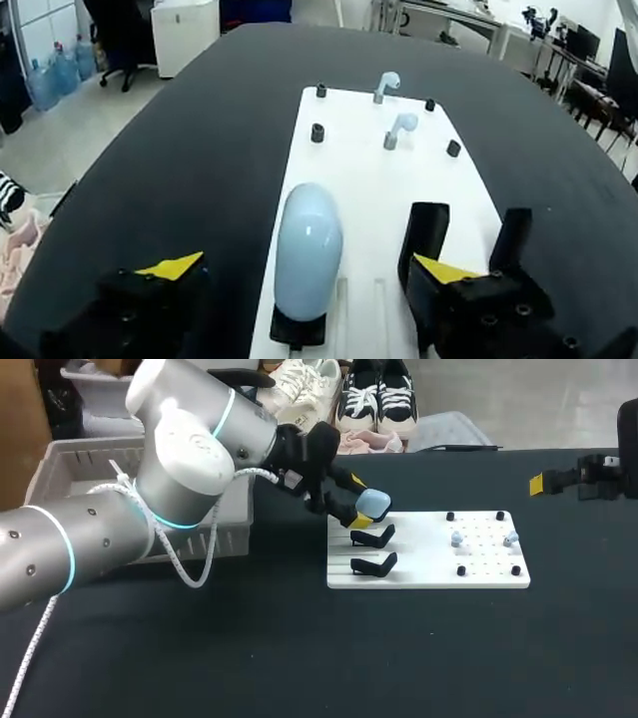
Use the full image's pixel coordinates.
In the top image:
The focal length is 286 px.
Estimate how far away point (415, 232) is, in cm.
12.8
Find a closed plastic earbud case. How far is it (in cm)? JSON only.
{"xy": [308, 248], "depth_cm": 9.2}
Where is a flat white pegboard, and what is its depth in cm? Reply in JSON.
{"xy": [363, 165], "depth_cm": 21.2}
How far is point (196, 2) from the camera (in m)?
1.742
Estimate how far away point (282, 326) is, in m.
0.094
